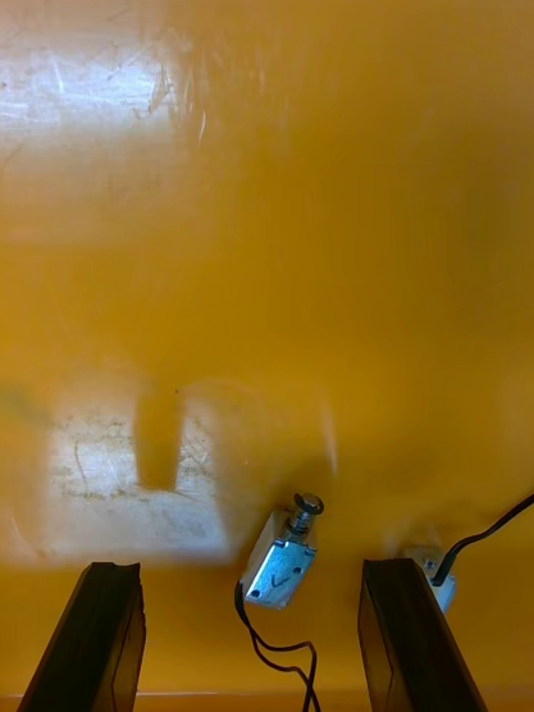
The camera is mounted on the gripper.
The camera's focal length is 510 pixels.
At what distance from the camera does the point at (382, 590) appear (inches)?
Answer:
3.6 in
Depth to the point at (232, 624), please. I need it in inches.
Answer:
5.3 in
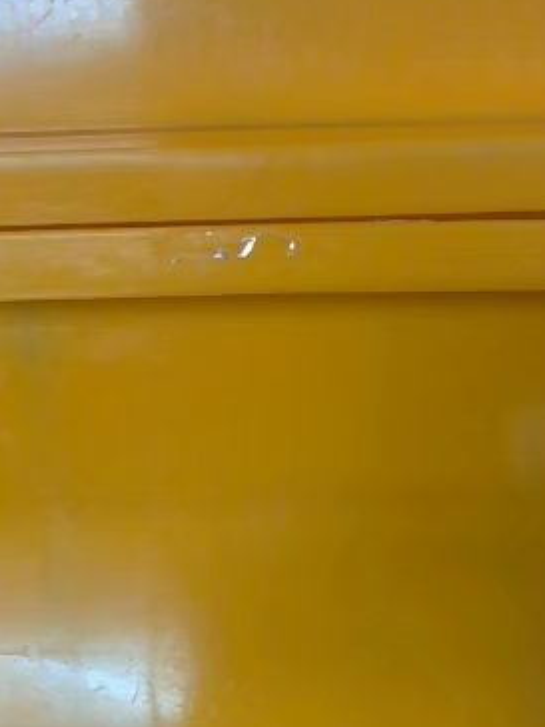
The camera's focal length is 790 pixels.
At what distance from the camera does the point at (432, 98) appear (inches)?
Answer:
9.0 in
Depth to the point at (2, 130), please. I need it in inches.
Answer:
8.9 in
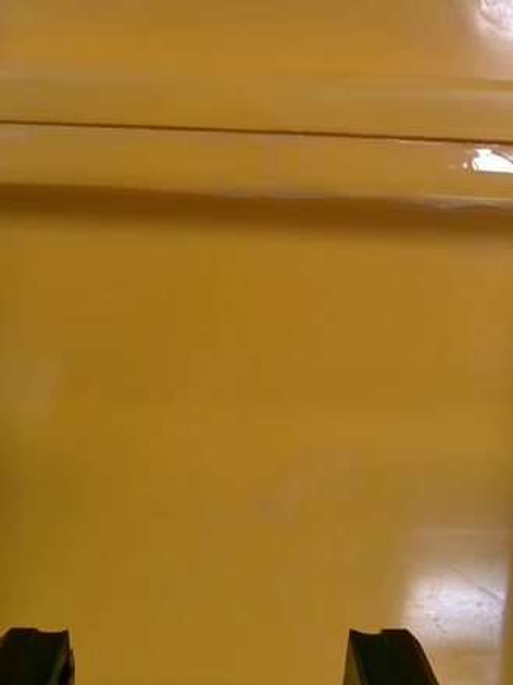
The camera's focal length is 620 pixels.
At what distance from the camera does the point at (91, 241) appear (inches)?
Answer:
9.1 in
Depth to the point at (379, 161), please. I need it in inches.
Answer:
6.6 in
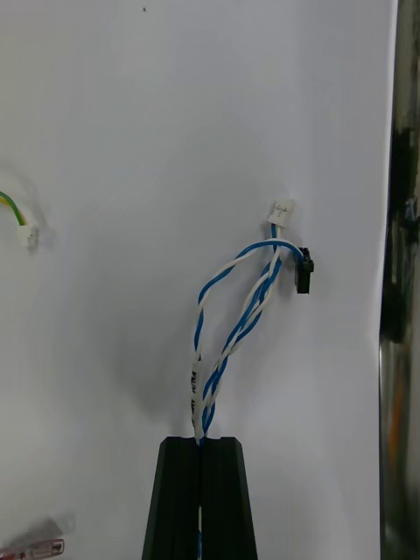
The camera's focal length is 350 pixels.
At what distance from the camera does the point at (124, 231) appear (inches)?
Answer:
3.9 in
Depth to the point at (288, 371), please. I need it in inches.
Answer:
4.5 in
